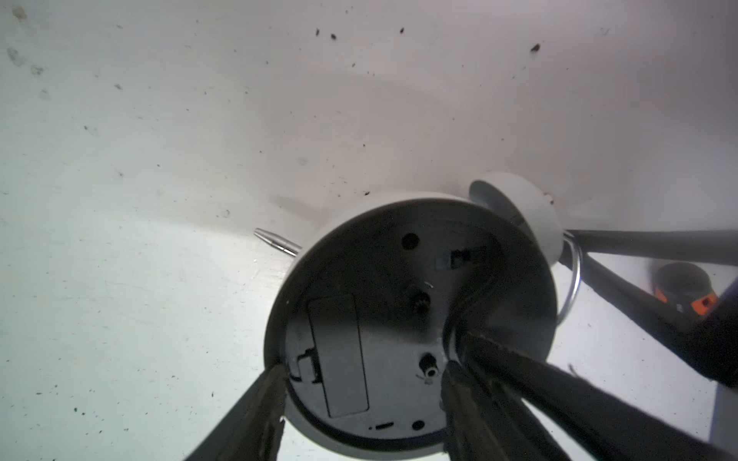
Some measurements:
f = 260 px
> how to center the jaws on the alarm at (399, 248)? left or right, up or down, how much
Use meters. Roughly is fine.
right by 0.01 meters, up by 0.04 meters
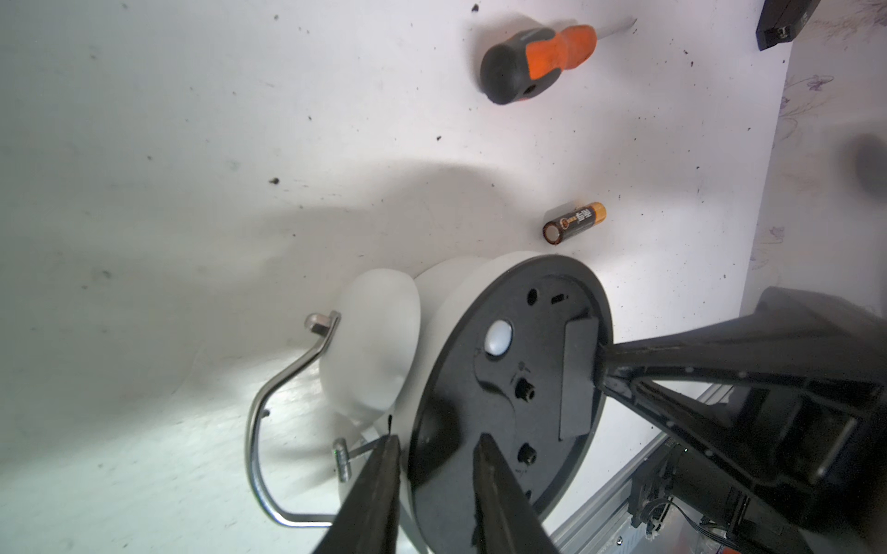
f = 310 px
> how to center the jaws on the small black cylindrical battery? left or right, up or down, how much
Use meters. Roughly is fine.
right by 0.08 meters, up by 0.03 meters
